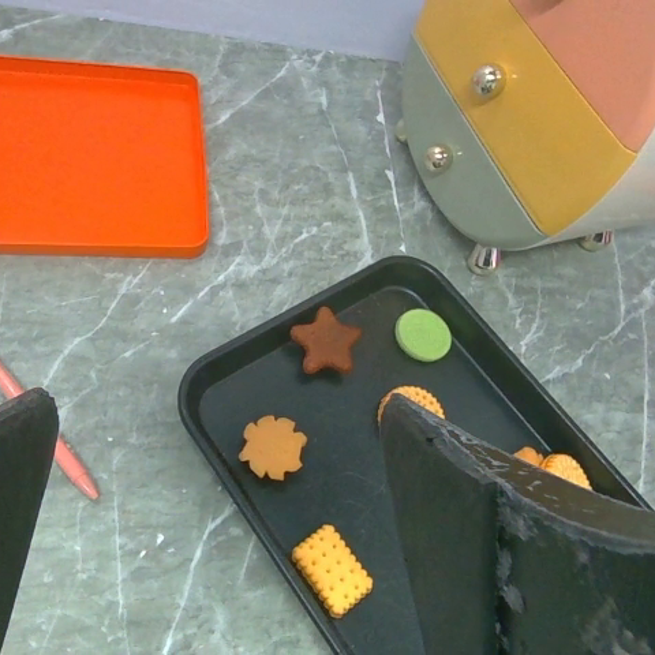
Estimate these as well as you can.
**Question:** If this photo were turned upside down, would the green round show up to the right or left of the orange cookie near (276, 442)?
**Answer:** left

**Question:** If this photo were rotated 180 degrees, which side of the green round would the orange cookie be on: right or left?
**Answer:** right

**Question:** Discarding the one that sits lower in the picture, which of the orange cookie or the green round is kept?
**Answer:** the green round

